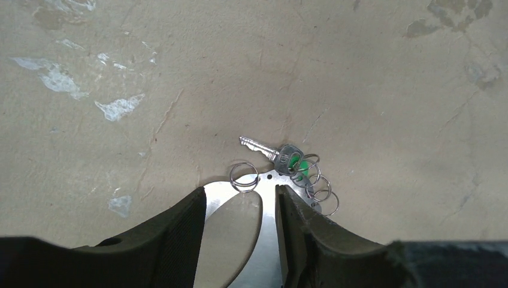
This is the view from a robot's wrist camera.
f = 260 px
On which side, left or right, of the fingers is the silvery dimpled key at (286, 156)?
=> I'm going with right.
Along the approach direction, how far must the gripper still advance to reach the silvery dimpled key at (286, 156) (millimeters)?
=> About 51 millimeters, forward only.
